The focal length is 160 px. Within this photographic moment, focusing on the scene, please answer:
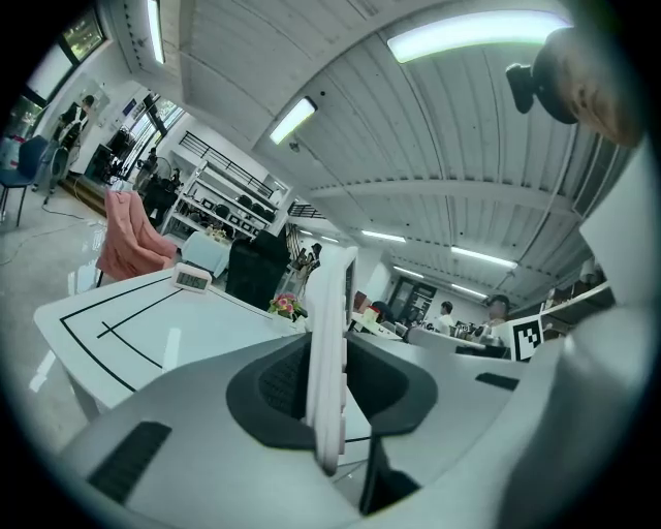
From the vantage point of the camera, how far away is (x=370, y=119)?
144.5 cm

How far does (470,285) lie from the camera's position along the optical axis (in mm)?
3846

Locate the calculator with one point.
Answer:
(332, 299)

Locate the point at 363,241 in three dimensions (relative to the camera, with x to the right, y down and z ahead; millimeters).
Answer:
(1152, -644, 5146)

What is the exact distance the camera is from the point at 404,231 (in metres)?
3.74

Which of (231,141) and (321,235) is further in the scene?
(321,235)

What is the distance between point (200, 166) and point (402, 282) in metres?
6.64

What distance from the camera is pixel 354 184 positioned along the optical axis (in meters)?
2.90

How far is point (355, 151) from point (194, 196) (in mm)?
3192

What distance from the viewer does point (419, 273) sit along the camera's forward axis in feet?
15.85

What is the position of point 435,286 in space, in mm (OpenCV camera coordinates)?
(3684, 915, 4742)

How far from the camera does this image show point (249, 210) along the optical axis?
2923 mm

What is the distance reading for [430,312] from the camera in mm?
4678

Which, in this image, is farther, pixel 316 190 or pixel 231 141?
pixel 316 190

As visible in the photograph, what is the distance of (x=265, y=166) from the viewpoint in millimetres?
3169

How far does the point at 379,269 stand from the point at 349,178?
325.3cm

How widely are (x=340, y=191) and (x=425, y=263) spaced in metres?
3.79

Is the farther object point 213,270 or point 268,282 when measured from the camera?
point 213,270
